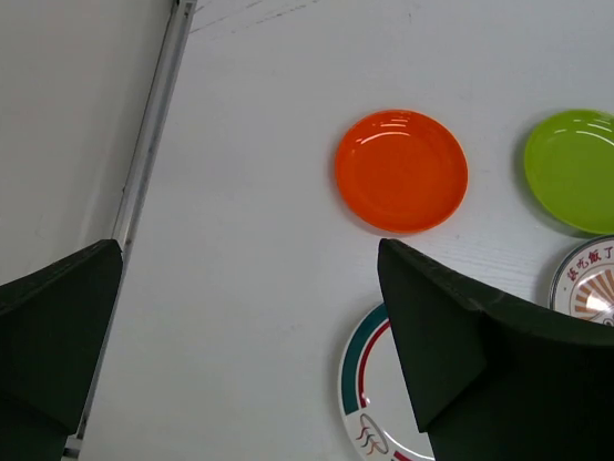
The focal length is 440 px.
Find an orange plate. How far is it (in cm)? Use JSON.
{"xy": [400, 164], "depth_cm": 51.2}
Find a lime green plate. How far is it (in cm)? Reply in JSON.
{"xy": [571, 145], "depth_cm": 50.6}
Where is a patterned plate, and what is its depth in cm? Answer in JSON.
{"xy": [378, 419], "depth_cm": 43.4}
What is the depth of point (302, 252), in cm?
49.2
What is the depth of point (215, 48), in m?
0.58
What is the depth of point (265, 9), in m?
0.59
